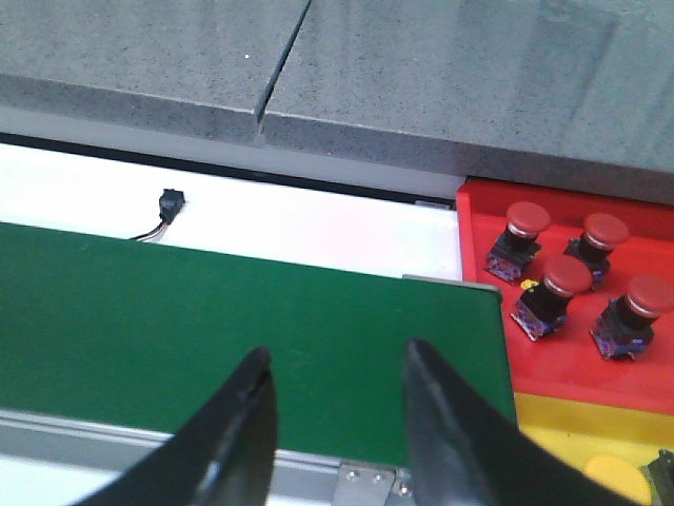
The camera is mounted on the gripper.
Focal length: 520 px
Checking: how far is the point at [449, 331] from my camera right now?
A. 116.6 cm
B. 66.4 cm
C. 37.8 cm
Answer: C
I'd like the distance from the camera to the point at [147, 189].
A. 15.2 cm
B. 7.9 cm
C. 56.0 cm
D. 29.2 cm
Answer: C
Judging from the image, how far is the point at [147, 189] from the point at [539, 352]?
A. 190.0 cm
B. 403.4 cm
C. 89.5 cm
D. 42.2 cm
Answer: D
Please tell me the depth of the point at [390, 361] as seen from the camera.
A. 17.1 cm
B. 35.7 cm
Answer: B
